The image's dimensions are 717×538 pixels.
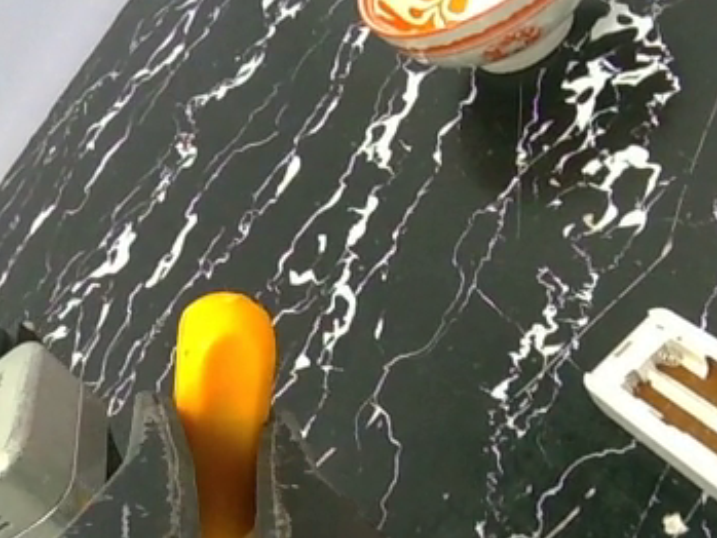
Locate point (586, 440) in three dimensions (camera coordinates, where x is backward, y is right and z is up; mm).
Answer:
(-275, 75, -57)

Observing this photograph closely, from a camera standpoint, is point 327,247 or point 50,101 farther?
point 50,101

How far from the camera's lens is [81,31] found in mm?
731

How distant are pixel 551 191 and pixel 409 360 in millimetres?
90

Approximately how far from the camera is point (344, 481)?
31.4 cm

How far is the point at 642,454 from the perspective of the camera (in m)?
0.264

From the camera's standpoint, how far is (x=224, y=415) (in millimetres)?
127

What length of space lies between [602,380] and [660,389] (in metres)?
0.017

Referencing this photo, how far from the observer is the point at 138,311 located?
451mm

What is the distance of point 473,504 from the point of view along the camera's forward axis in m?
0.282

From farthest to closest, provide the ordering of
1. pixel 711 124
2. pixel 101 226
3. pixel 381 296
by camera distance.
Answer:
pixel 101 226 → pixel 381 296 → pixel 711 124

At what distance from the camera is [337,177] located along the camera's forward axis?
42.4 centimetres

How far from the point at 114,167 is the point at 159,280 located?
0.483 feet

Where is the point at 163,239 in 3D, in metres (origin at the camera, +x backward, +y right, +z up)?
(-0.480, -0.118, 0.018)

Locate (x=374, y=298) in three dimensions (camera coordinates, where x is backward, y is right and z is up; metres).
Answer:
(-0.361, 0.006, -0.014)

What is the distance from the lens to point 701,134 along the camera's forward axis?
323 millimetres

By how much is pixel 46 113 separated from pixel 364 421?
0.507m

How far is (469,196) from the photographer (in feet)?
1.204

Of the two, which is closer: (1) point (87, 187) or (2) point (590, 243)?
(2) point (590, 243)

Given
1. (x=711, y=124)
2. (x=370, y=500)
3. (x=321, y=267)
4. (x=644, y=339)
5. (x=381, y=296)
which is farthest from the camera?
(x=321, y=267)

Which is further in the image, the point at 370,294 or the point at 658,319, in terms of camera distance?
the point at 370,294

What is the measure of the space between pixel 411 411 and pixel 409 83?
0.194 m

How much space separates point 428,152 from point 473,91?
3.8cm
